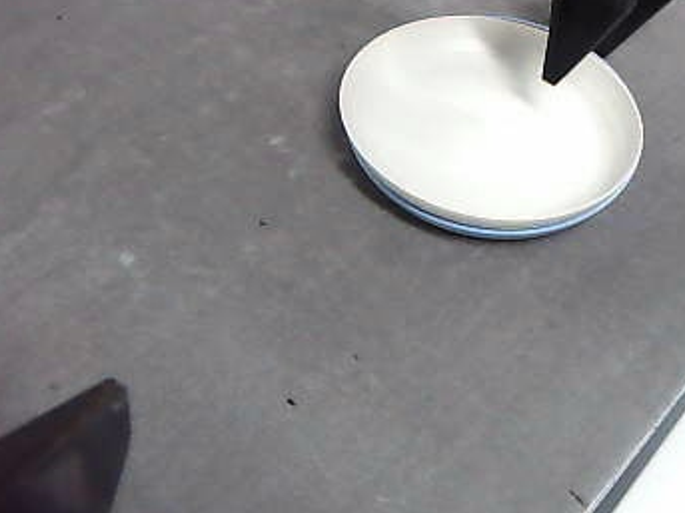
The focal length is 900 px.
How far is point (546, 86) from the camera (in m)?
0.645
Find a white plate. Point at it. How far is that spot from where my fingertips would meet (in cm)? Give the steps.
Where the fingertips would meet: pixel (476, 400), depth ≈ 12.3 cm
White plate: pixel (456, 122), depth ≈ 61.6 cm
Forward = object depth − fingertip depth = 61.6 − 12.3 = 49.3 cm
Right of the fingertips ≈ -0.9 cm
Down from the fingertips ≈ -7.0 cm
Distance = √(forward² + right² + down²) = √(49.3² + (-0.9)² + (-7.0)²) = 49.8 cm
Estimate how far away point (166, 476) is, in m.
0.455
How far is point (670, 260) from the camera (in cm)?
57.2
